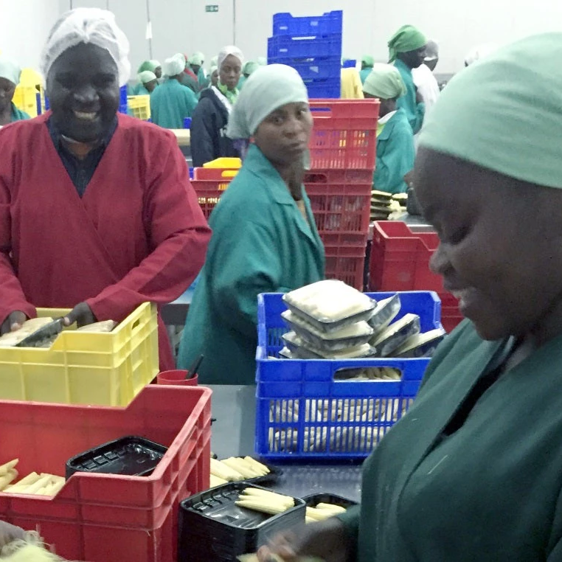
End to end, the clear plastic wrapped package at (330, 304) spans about 18 cm.
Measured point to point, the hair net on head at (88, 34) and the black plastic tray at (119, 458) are 94 cm apart.
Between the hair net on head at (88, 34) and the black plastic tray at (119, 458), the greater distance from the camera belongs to the hair net on head.
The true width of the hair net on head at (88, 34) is 24 cm.
